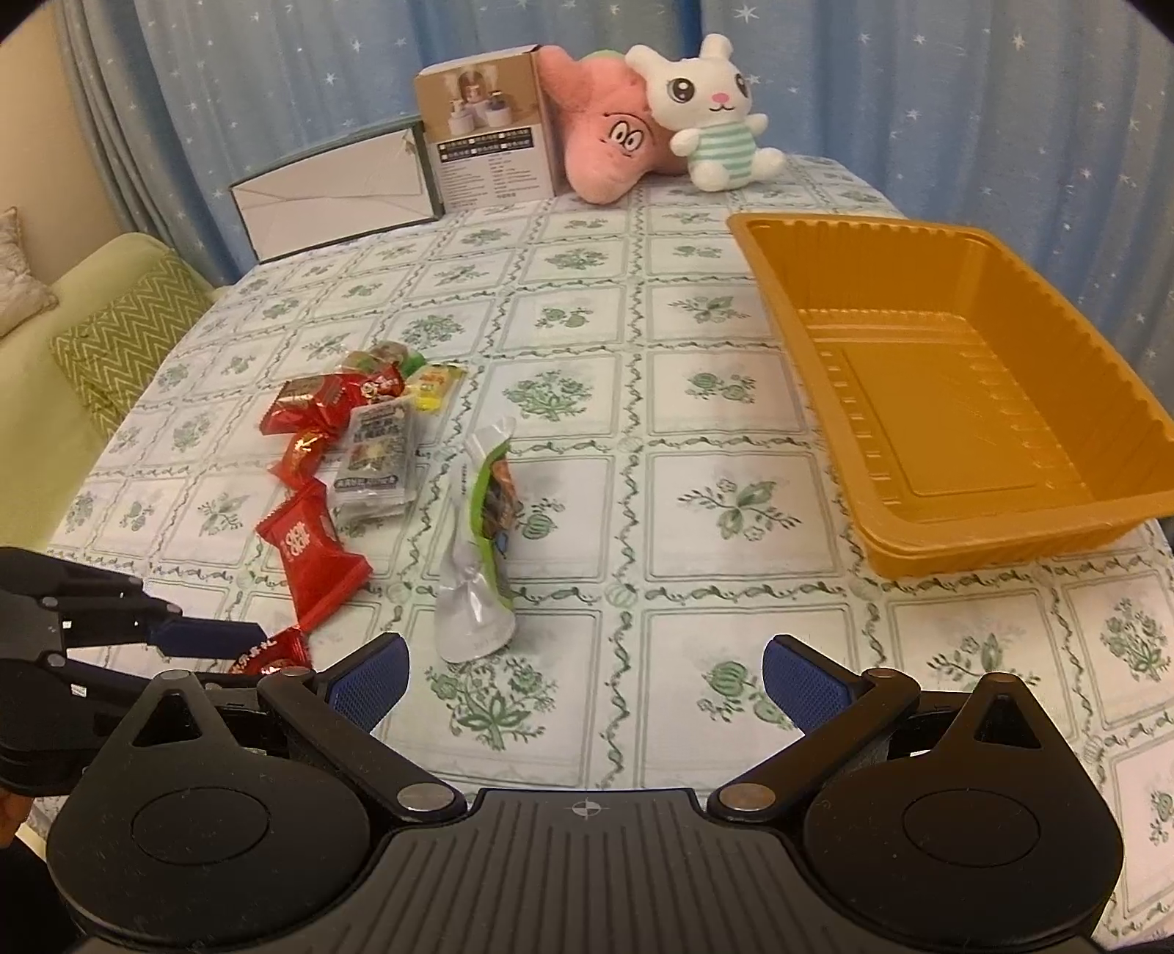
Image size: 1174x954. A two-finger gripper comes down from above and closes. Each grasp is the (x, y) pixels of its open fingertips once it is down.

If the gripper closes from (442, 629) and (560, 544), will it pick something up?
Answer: Yes

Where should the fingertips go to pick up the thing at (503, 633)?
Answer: [[426, 522], [552, 499]]

